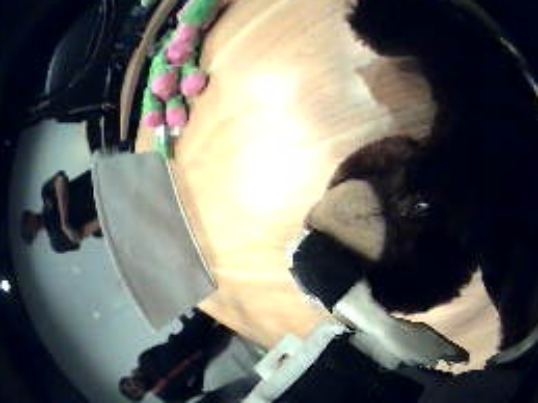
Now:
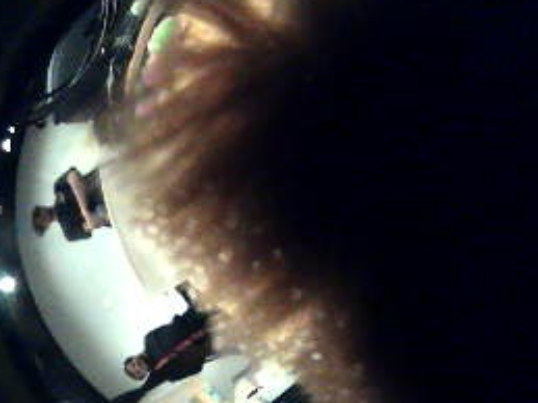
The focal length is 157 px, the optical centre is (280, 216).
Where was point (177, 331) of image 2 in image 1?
[175, 350]
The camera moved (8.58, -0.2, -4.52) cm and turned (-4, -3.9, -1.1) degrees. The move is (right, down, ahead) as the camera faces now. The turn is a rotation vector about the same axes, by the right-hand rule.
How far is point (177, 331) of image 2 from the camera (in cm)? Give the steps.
Same point in image 1: (175, 350)
Lens distortion: too large to triangulate
Depth by eye ≈ 103.0 cm
